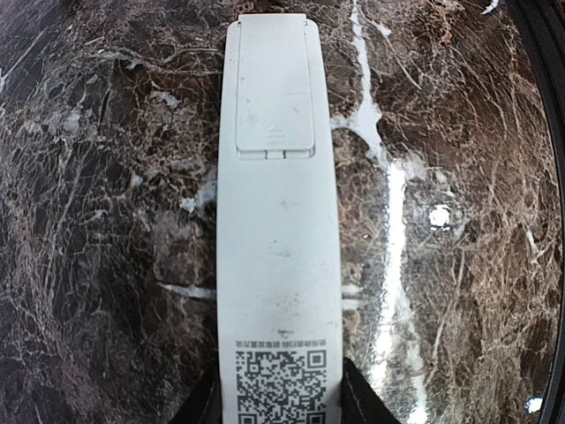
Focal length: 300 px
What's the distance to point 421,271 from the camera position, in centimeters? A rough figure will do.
10 centimeters

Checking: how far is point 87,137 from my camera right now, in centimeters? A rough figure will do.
12 centimeters

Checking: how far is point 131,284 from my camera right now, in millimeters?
102 millimeters

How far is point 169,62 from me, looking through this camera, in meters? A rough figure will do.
0.12 meters

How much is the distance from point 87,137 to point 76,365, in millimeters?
99 millimeters

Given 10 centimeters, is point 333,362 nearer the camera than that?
yes

